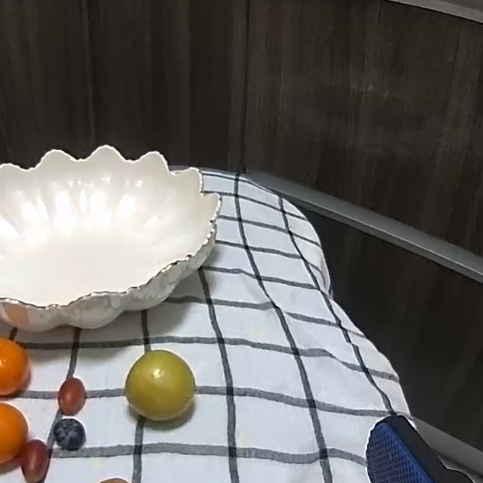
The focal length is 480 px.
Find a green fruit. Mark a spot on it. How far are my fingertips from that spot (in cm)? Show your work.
Where the fingertips would meet: pixel (175, 406), depth ≈ 12.9 cm
Green fruit: pixel (160, 384), depth ≈ 30.1 cm
Forward = object depth − fingertip depth = 30.1 − 12.9 = 17.2 cm
Right of the fingertips ≈ -0.8 cm
Down from the fingertips ≈ 3.4 cm
Distance = √(forward² + right² + down²) = √(17.2² + (-0.8)² + 3.4²) = 17.6 cm
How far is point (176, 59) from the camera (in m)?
0.761
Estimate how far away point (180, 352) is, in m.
0.376
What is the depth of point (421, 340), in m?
0.679
